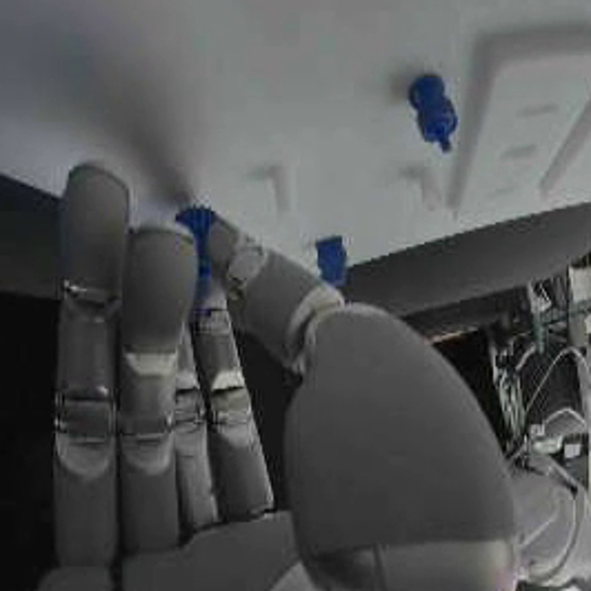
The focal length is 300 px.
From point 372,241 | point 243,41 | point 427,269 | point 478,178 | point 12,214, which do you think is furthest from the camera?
point 427,269

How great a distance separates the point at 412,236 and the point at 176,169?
0.18 metres

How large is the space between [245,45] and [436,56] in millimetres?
60

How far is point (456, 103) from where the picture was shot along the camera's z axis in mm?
102

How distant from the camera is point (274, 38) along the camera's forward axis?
0.07 m

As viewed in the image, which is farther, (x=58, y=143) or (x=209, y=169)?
(x=209, y=169)

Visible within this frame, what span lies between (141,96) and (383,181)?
0.379ft

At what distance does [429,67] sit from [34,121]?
12.7cm

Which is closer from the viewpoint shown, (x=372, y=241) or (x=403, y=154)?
(x=403, y=154)

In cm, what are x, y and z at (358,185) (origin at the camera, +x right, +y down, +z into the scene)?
(3.2, -4.5, 15.0)

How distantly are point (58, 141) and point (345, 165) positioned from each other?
0.12 m

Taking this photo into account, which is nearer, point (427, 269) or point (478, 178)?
point (478, 178)

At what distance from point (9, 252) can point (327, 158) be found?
17.9 centimetres

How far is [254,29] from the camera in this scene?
0.229 feet

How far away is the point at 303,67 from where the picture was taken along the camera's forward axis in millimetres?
84

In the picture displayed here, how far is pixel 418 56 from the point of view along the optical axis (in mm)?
83

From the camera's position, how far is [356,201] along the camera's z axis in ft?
0.53

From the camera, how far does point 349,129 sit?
0.369ft

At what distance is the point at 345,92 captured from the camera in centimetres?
9.5

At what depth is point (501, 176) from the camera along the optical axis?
142mm

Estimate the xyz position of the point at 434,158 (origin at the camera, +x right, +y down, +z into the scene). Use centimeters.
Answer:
(6.8, -5.5, 13.5)

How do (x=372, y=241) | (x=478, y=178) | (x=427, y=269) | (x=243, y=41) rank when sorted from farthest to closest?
(x=427, y=269), (x=372, y=241), (x=478, y=178), (x=243, y=41)

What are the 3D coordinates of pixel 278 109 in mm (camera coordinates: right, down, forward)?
(-5, -51, 97)
